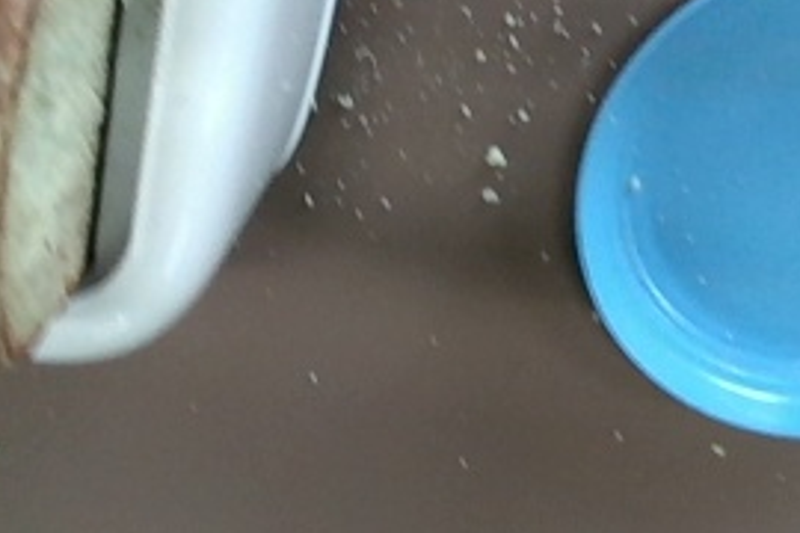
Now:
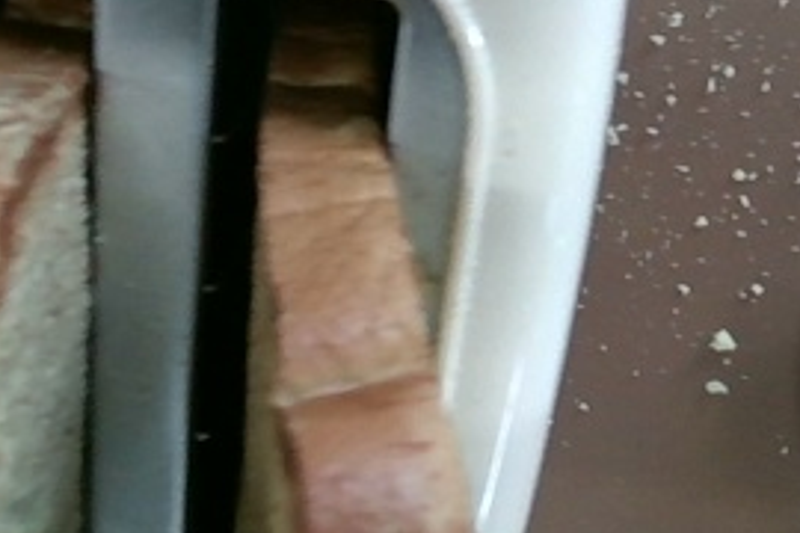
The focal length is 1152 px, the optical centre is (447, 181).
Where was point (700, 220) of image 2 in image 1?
[479, 55]
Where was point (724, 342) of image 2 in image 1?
[496, 157]
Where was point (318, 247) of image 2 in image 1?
out of view
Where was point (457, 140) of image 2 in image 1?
out of view
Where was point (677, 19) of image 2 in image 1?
out of view
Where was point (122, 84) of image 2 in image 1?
out of view
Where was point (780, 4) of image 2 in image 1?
out of view
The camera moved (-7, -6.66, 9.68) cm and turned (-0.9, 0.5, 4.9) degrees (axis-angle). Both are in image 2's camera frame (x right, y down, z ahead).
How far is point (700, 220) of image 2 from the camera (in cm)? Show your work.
In image 1: (479, 55)
Lens distortion: small
With the camera's turn undone = (479, 55) rotated by (0.9, -0.5, -4.9) degrees = (457, 35)
Parallax in x = 457 - 700 = -243 px
Pixels from centre = 457 - 447 = 10 px
Depth = (focal length · move right - pixels from centre · move ahead) / parallax = (1152 · (-7) - 10 · 9.68) / (-243) = (-8064 - 96.8) / (-243) = -8160.8 / (-243) = 33.6 cm
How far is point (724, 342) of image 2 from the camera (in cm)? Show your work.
In image 1: (496, 157)
Lens distortion: small
With the camera's turn undone = (496, 157) rotated by (0.9, -0.5, -4.9) degrees = (483, 135)
Parallax in x = 483 - 724 = -241 px
Pixels from centre = 483 - 447 = 36 px
Depth = (focal length · move right - pixels from centre · move ahead) / parallax = (1152 · (-7) - 36 · 9.68) / (-241) = (-8064 - 348.48) / (-241) = -8412.48 / (-241) = 34.9 cm
